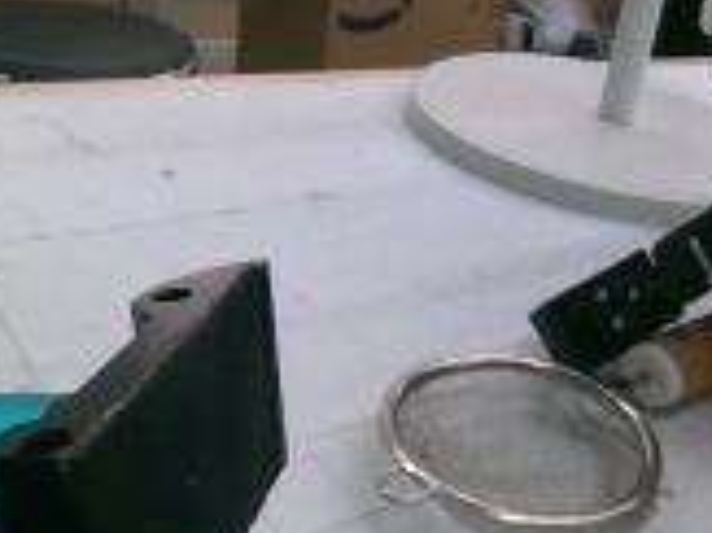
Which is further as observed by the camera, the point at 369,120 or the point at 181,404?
the point at 369,120

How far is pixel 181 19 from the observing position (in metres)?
2.761

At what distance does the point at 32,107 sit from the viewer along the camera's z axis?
42.5 cm

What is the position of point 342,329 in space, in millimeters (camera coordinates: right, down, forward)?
(-3, 19, 294)

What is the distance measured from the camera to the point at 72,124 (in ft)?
1.359

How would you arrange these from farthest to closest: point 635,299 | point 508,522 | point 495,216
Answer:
1. point 495,216
2. point 635,299
3. point 508,522

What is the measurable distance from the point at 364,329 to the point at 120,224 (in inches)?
3.89

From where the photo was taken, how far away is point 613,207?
15.29 inches

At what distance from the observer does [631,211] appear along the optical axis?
15.24 inches

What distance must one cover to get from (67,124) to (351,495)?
0.244 m

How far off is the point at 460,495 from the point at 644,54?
0.307 metres

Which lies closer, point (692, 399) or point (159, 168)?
point (692, 399)

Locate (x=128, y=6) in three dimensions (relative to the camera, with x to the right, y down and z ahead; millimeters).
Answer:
(-451, -532, 2076)

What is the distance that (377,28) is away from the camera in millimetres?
1919

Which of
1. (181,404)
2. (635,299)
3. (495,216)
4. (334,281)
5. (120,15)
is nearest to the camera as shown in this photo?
(181,404)

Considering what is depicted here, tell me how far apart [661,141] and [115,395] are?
421mm

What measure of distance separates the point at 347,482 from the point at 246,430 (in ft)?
0.460

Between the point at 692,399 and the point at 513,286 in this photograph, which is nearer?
the point at 692,399

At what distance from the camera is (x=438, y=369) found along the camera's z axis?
10.56 inches

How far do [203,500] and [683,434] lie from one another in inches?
8.05

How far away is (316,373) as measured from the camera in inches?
10.72

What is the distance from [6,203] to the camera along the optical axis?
34.5cm

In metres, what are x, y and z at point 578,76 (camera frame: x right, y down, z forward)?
(0.129, -0.111, 0.540)
